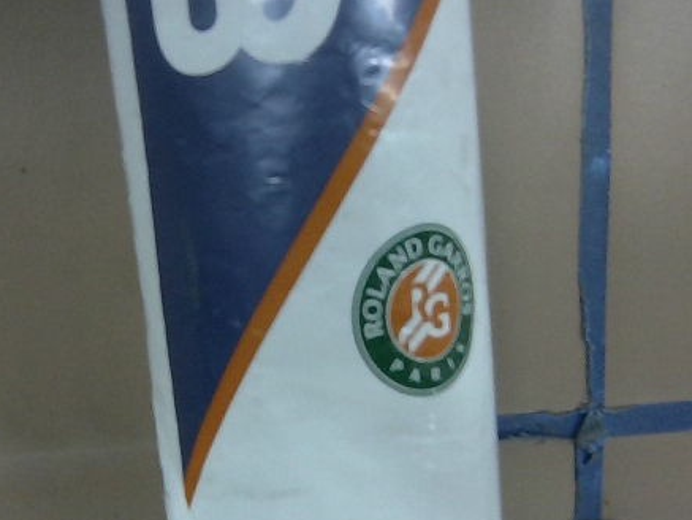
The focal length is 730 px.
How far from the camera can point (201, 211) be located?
0.396 feet

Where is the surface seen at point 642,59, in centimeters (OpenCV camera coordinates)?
(8.9, -6.0, 22.7)

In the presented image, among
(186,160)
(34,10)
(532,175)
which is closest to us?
(186,160)

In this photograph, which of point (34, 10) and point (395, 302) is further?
point (34, 10)

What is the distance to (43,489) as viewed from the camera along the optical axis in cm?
18.4

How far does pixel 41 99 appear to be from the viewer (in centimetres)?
17.7

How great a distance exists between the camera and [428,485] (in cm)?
13.3

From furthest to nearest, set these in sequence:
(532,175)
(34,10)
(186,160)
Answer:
(532,175), (34,10), (186,160)

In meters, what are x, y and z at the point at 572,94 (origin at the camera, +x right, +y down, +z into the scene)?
(0.066, -0.049, 0.221)

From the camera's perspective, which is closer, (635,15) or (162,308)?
(162,308)

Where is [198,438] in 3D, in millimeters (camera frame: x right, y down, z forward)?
(-26, 32, 128)

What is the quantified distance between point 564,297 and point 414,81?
0.122 metres

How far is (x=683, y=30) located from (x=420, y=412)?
0.541 feet

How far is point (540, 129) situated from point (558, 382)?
0.251 ft

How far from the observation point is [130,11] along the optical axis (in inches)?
4.74

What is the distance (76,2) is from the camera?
17.8cm

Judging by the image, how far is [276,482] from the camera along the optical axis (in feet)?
0.414

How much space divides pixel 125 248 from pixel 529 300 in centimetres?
11.8

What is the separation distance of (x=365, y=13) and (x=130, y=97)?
4.2cm

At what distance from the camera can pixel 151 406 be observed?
191 millimetres

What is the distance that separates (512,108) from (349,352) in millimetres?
118

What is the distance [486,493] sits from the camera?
0.464 feet

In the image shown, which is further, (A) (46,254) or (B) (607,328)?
(B) (607,328)
